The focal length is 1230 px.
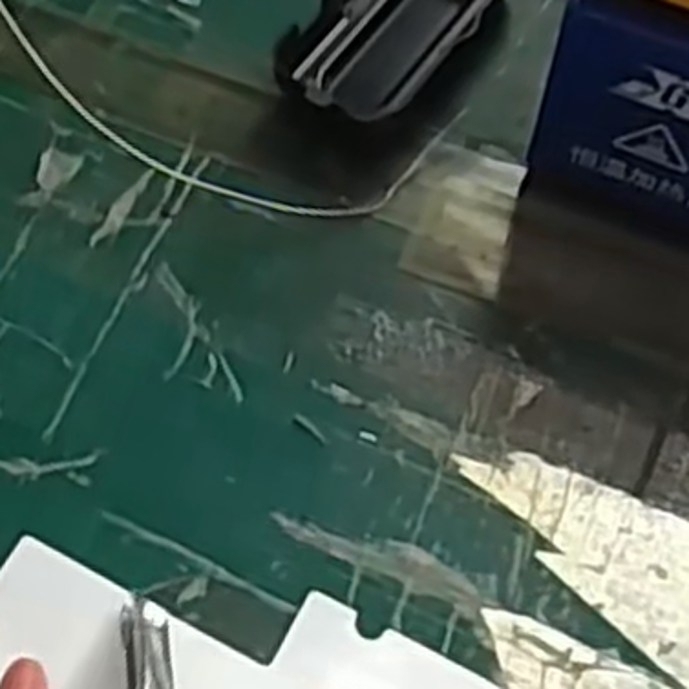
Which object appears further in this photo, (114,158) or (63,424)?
(114,158)

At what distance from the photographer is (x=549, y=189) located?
420mm

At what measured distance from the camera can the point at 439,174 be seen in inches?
16.60

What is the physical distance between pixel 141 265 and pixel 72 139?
5.9cm

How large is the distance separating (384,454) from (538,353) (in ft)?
0.200

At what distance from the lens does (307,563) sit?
36.2cm

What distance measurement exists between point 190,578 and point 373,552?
5.4cm

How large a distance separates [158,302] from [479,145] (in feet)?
0.408

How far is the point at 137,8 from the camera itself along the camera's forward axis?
455 millimetres

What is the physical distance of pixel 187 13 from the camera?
45.7 centimetres

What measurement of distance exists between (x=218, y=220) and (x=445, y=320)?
8.5cm

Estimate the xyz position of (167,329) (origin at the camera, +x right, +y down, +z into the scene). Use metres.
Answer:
(-0.057, -0.005, 0.395)

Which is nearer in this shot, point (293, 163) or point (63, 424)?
point (63, 424)

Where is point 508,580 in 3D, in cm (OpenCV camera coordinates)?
(4.8, 6.8, 36.1)

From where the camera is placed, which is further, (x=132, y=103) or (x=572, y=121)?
(x=132, y=103)

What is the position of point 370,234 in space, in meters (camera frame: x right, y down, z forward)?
(0.009, -0.037, 0.413)

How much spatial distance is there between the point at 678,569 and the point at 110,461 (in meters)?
0.171

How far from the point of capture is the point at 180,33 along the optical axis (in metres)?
0.452

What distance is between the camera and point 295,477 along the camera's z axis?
37.4 cm

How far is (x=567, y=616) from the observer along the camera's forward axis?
35.7cm

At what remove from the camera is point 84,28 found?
0.450 m
